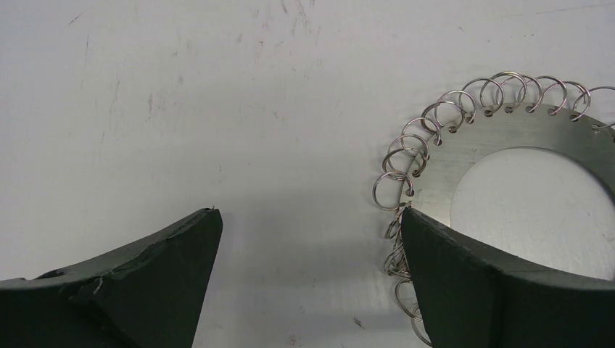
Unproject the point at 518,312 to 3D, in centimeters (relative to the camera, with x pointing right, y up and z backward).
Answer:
(4.3, -2.8, -6.4)

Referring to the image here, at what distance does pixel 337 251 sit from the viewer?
151 millimetres

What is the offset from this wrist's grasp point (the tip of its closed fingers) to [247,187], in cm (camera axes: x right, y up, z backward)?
(-3.1, 1.3, -1.2)

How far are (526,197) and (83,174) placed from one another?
23.0 cm

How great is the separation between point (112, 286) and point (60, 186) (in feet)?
0.440

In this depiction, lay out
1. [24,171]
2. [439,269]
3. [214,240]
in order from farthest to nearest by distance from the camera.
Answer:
[24,171], [214,240], [439,269]

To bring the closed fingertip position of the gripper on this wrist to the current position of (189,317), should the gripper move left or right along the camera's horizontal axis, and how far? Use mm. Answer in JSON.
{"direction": "left", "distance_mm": 43}

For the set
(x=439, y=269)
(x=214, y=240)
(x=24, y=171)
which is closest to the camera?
(x=439, y=269)

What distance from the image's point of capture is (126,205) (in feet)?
0.535

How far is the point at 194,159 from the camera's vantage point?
0.167 metres

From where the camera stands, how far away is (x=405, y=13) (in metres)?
0.183

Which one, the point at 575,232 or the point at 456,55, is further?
the point at 456,55

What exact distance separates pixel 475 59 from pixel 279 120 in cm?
11.4

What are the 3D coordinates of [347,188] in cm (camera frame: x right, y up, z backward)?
(1.8, -0.5, -15.9)

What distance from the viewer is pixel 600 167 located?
0.500 ft

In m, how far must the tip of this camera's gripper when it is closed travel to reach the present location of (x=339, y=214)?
0.017

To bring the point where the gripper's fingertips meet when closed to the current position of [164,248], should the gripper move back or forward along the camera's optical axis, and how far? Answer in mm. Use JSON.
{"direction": "back", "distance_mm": 54}

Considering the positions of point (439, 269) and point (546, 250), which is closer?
point (439, 269)

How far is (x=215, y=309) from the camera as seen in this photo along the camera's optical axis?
0.484 ft

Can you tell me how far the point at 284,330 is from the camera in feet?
0.471

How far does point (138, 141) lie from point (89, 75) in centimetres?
5.6

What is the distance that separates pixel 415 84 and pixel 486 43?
0.049 metres

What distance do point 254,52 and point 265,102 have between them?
0.034 metres

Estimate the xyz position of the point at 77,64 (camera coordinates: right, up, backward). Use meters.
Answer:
(-0.141, 0.069, -0.187)

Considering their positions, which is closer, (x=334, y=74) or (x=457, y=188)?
(x=457, y=188)

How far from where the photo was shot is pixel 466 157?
15.9cm

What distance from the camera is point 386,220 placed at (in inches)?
6.04
